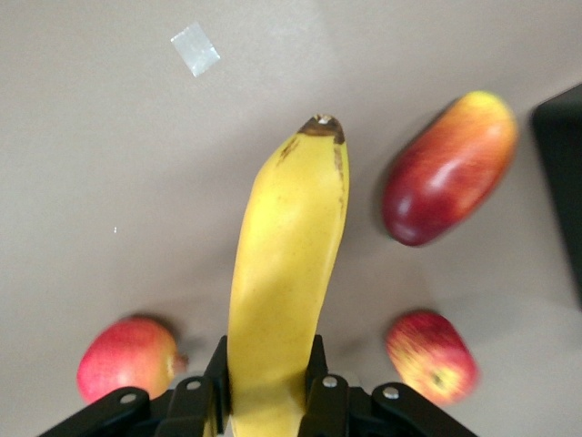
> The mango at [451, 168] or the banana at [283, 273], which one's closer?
The banana
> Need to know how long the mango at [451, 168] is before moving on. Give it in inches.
4.6 inches
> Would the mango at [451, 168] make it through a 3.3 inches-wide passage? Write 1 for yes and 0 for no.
1
